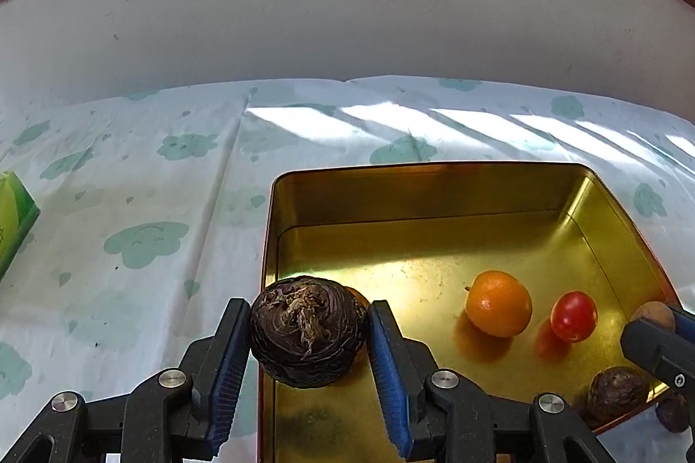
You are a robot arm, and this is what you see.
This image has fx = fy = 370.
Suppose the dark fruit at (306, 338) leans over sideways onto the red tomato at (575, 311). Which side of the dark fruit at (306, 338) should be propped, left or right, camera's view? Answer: right
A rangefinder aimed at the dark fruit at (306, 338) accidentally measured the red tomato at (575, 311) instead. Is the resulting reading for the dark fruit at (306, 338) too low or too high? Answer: too high
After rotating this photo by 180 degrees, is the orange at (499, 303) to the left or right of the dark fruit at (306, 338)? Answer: left
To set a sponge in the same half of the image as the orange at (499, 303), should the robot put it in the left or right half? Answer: right
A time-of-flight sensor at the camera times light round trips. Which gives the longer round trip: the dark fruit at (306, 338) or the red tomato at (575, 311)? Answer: the red tomato
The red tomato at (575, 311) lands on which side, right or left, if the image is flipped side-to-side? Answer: left
